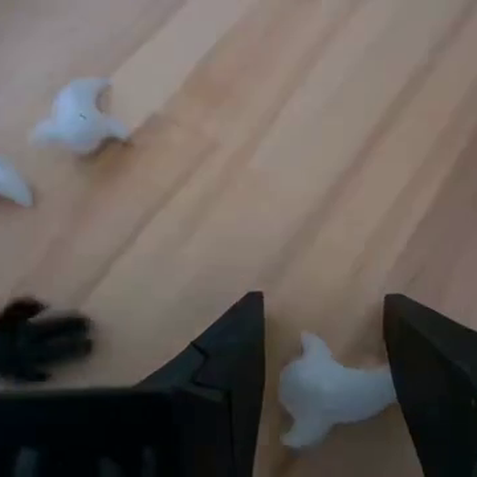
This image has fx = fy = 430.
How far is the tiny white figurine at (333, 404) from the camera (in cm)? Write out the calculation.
Real size ≈ 2.3 cm
Opposite edges: (280, 381), (365, 418)
Size in the image = √((365 - 280)² + (418 - 381)²) = 93 px
Distance from the camera = focal length × real size / size in the image = 430 × 2.3 / 93 = 10.6 cm
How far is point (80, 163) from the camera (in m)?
0.132
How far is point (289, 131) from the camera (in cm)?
13.5
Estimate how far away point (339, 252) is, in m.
0.120
